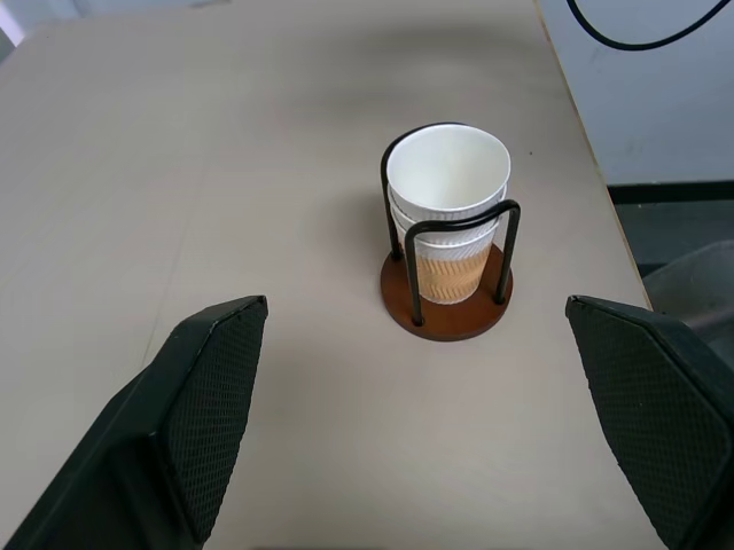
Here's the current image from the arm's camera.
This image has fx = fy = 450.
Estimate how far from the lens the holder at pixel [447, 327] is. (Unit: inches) 12.7 in
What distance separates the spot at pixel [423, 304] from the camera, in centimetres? 33.3 cm
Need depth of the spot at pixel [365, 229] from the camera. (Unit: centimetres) 38.8 cm
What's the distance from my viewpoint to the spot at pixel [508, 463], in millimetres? 281 mm
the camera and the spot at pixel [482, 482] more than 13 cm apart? yep
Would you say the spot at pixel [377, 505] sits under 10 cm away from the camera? nope
